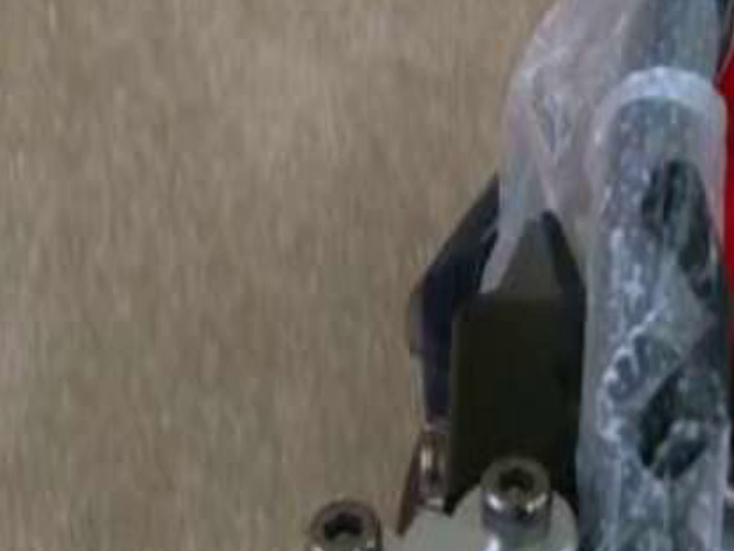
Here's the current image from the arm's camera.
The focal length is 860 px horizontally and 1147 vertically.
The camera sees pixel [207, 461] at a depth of 414 mm.
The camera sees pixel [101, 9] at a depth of 477 mm.
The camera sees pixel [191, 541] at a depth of 404 mm.
